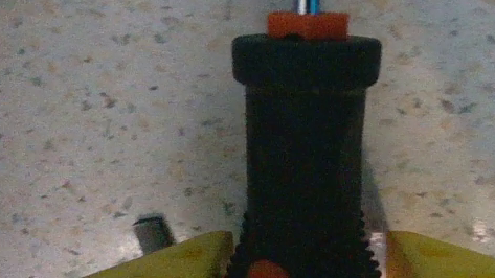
what in-plane offset gets the end effector aligned with the screwdriver @ (x=302, y=117) in the wrist cam view
Left by 0.1 inches, up by 1.6 inches.

Need depth of the screwdriver @ (x=302, y=117) from the camera.
2.5 inches.

